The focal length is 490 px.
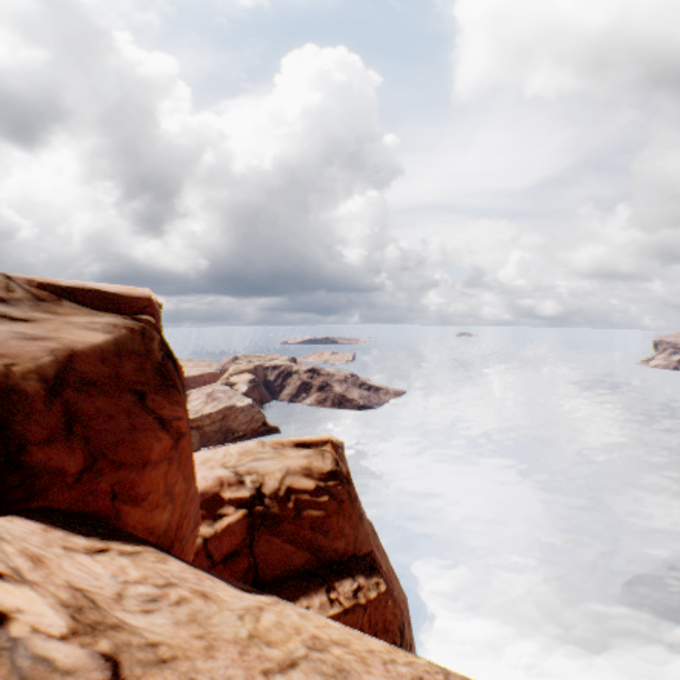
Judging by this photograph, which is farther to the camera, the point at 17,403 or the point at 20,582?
the point at 17,403

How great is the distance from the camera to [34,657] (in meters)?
4.52

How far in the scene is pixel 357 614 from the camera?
2215 cm

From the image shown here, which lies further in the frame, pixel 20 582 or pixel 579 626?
pixel 579 626

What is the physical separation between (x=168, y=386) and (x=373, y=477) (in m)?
72.1

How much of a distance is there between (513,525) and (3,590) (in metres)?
65.2

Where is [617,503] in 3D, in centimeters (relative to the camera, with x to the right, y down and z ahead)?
(3847, 2233, 6661)

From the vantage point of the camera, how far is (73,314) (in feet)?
35.3

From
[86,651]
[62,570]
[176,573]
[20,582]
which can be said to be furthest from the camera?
[176,573]

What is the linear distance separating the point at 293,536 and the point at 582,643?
31.9 m

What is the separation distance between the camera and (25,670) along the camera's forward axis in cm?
436

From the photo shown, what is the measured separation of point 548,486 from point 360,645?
2918 inches

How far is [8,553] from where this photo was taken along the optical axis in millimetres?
5846

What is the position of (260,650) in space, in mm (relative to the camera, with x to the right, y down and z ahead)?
(-890, 3668, 6420)

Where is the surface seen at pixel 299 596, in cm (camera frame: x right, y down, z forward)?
(-151, 1054, 2196)

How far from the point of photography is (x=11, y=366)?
8362 millimetres

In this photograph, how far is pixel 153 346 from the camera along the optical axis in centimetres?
1158

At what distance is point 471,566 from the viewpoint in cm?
5311

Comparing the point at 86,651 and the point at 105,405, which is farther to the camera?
the point at 105,405

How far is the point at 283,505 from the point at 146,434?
15897 millimetres

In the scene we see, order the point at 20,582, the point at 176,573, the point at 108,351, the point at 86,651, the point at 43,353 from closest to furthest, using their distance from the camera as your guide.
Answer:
1. the point at 86,651
2. the point at 20,582
3. the point at 176,573
4. the point at 43,353
5. the point at 108,351

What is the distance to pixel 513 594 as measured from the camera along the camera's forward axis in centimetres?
4805

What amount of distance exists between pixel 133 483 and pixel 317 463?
1983 centimetres
